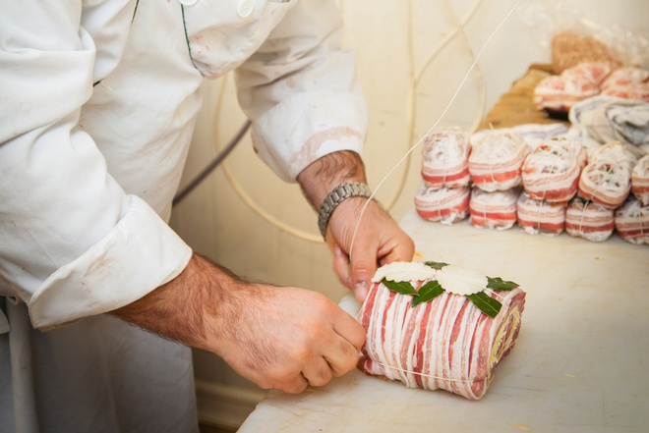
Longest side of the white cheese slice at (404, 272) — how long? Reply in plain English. Approximately 0.070 m.
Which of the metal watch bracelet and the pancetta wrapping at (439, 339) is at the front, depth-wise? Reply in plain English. It's the pancetta wrapping.
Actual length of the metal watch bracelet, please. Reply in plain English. 0.074 m end to end.
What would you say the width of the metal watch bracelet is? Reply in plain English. About 0.020 m, judging by the image.
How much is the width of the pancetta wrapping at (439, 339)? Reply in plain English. Just about 0.160 m.
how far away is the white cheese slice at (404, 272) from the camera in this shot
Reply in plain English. Somewhere near 1.081 m.
